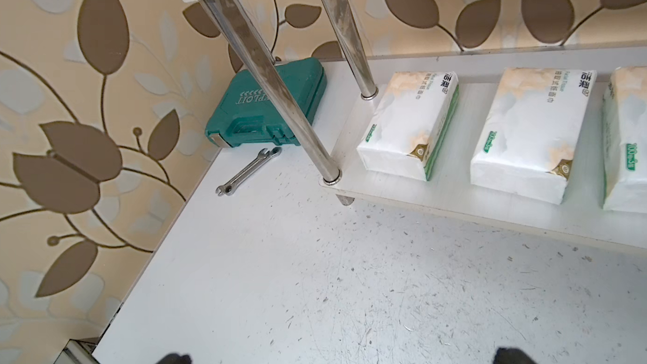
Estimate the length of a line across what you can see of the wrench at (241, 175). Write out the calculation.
Real size ≈ 15.1 cm
Opposite edges: (218, 195), (276, 146)
Size in the image = √((276 − 218)² + (195 − 146)²) = 76 px
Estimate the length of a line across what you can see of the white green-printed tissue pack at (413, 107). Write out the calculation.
Real size ≈ 13.3 cm
Opposite edges: (389, 173), (426, 72)
Size in the image = √((426 − 389)² + (173 − 72)²) = 108 px
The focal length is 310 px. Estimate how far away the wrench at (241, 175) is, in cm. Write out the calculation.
Distance from the camera = focal length × real size ÷ size in the image = 310 × 15.1 ÷ 76 = 61.6 cm
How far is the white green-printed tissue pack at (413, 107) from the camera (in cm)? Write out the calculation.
Distance from the camera = focal length × real size ÷ size in the image = 310 × 13.3 ÷ 108 = 38.2 cm
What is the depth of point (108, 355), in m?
0.547
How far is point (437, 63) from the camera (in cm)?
60.1
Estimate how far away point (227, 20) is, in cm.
27.4
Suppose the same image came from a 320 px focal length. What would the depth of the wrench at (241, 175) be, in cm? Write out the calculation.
Distance from the camera = focal length × real size ÷ size in the image = 320 × 15.1 ÷ 76 = 63.6 cm
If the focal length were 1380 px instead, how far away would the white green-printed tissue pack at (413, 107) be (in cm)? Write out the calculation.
Distance from the camera = focal length × real size ÷ size in the image = 1380 × 13.3 ÷ 108 = 169.9 cm
